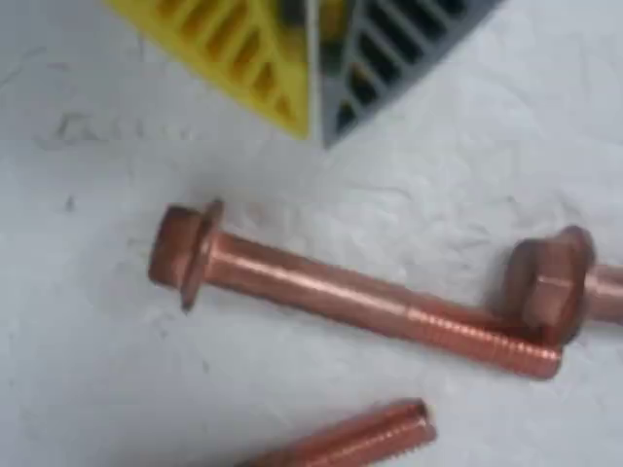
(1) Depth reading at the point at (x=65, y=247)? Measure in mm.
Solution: 143 millimeters
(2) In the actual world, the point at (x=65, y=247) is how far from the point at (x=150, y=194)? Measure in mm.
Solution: 32 millimeters
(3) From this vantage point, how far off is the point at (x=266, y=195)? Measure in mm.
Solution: 141 millimeters
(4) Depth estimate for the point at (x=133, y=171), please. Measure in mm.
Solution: 141 millimeters
